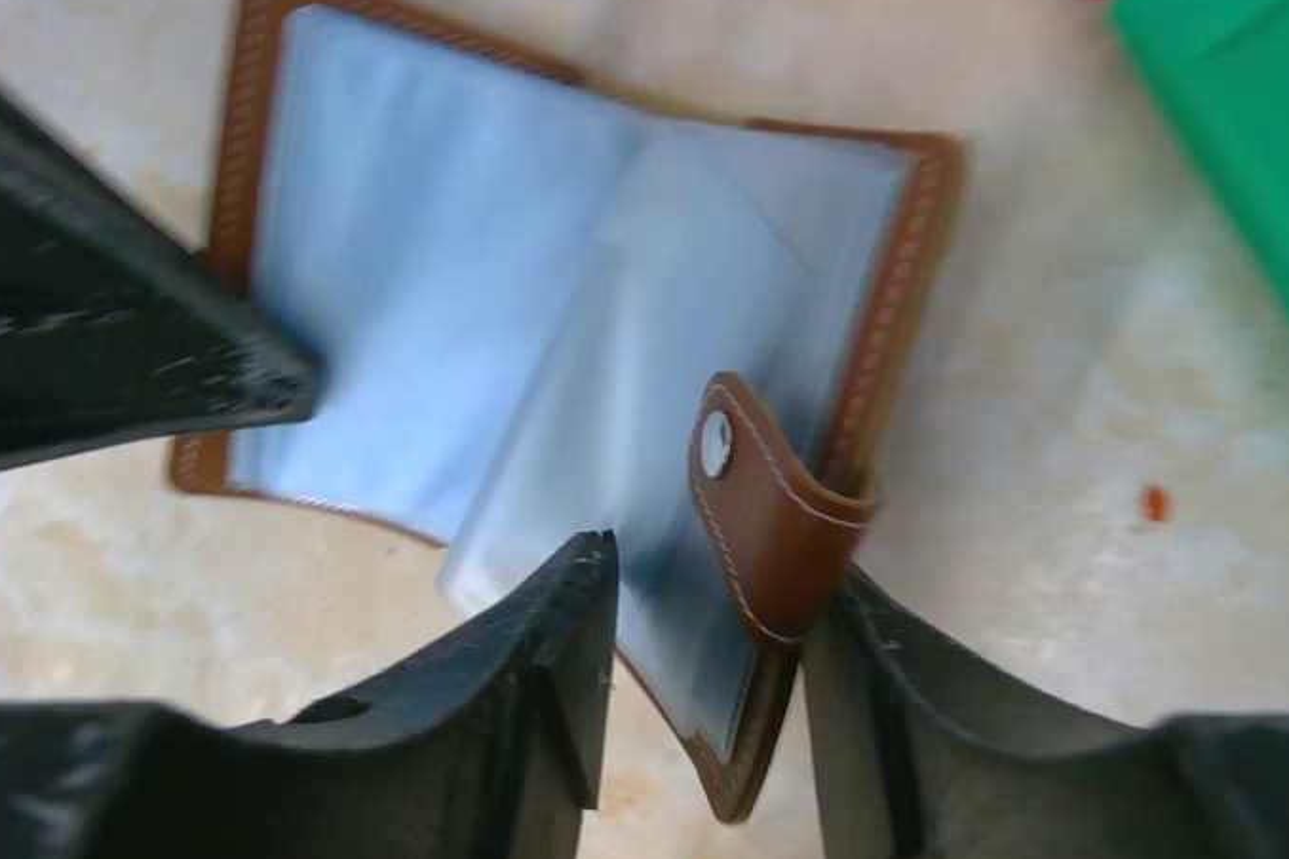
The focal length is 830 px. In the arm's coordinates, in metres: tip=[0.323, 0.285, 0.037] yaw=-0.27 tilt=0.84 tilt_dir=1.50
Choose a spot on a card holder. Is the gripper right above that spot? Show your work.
Card holder: pixel (573, 272)
Going straight down, the gripper lands at: (701, 548)
Error right in the picture ≈ -0.027 m
Error up in the picture ≈ 0.052 m
Picture right, in the arm's axes = (cos(yaw), sin(yaw)) = (cos(-0.27), sin(-0.27)) = (0.964, -0.267)
Picture up, in the arm's axes = (-sin(yaw), cos(yaw)) = (0.267, 0.964)
Move = error right × picture right + error up × picture up = -0.027 × (0.964, -0.267) + 0.052 × (0.267, 0.964) = (-0.012, 0.057) m
Goal = tip + move = (0.323, 0.285) + (-0.012, 0.057) = (0.311, 0.342) m
Distance to move = √((-0.012)² + 0.057²) = 0.058 m
Lined up (within 0.02 m)? 0.058 ≥ 0.02, so no
